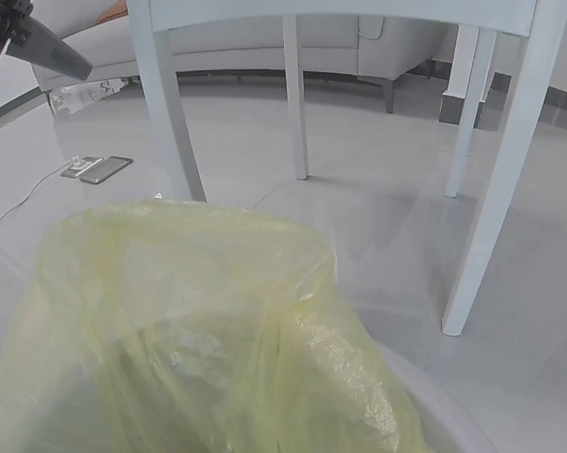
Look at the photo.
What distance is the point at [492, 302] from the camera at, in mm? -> ~410 mm
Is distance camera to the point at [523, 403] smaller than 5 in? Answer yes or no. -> No
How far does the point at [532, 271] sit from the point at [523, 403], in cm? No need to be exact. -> ~26 cm
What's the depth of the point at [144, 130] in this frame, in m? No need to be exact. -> ~1.30 m
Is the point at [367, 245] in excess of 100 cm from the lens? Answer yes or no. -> No
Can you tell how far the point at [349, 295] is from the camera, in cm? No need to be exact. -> ~49 cm
